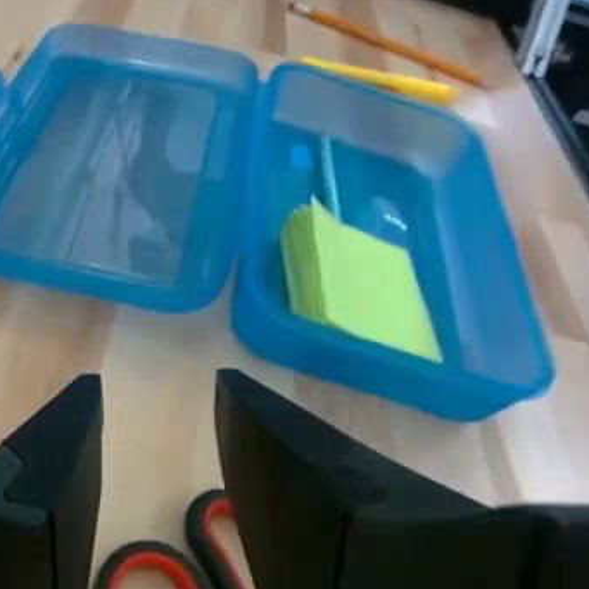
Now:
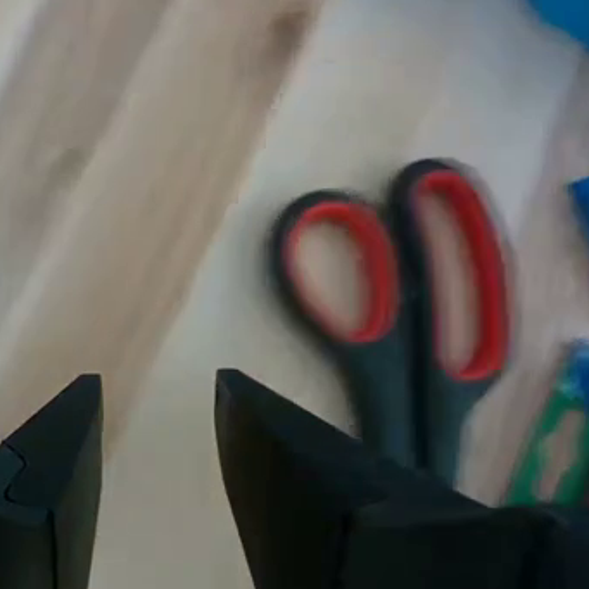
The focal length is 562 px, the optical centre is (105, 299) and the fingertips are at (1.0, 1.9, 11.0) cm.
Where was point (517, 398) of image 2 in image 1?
out of view
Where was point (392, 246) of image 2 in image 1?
[205, 580]
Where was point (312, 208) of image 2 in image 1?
[132, 556]
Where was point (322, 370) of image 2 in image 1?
out of view
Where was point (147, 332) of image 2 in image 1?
out of view
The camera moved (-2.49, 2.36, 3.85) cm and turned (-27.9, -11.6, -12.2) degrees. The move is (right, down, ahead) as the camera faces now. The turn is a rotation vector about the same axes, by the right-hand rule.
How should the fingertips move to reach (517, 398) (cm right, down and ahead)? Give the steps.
Same point in image 1: out of view, so can't triangulate
Depth by eye ≈ 18.3 cm
Right of the camera ≈ 13.6 cm
Down from the camera ≈ 3.3 cm
From the fingertips = (right, down, depth) - fingertips = (13.6, 3.3, 18.3) - (1.0, 1.9, 11.0) = (12.6, 1.4, 7.3) cm
Would the fingertips close on that exact spot? no
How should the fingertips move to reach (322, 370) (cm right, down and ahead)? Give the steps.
Same point in image 1: out of view, so can't triangulate
Depth by eye ≈ 17.6 cm
Right of the camera = (x - centre x) * depth / focal length = (322 - 105) * 17.6 / 562 = 6.8 cm
Down from the camera = (y - centre y) * depth / focal length = (370 - 299) * 17.6 / 562 = 2.2 cm
From the fingertips = (right, down, depth) - fingertips = (6.8, 2.2, 17.6) - (1.0, 1.9, 11.0) = (5.8, 0.3, 6.6) cm
Would the fingertips close on that exact spot? no
